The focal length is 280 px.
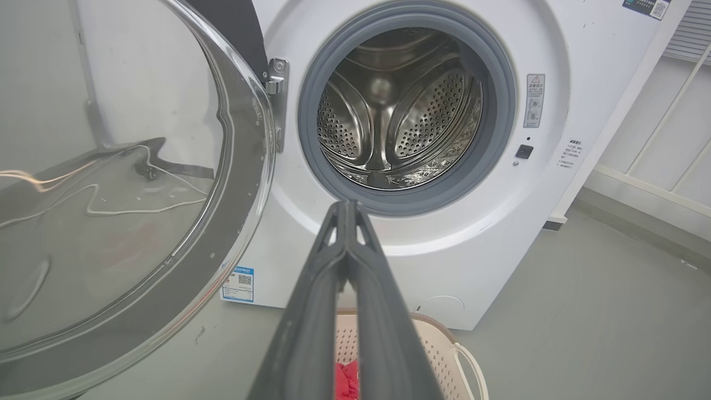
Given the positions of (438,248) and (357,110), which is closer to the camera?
(438,248)

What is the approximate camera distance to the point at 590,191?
1586mm

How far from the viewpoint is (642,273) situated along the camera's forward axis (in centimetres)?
107.8

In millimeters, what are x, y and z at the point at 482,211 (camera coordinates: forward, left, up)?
(517, -235, -21)

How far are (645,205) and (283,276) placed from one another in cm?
199.6

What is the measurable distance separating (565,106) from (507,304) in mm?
619

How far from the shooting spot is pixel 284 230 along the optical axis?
514 millimetres

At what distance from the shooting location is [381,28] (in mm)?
364

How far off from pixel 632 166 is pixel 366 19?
5.993 ft

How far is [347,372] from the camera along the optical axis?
0.49 m

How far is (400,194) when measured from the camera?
528mm

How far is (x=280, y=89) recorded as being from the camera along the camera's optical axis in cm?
40.0

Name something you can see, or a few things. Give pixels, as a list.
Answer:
- glass bowl [105, 184]

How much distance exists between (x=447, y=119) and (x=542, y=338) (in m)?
0.64

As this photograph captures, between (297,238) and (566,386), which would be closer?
(297,238)

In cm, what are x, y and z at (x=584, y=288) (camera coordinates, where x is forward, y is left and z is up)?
(93.3, -77.7, -30.3)

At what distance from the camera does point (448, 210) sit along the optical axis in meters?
0.52

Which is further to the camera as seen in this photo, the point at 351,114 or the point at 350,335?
the point at 351,114
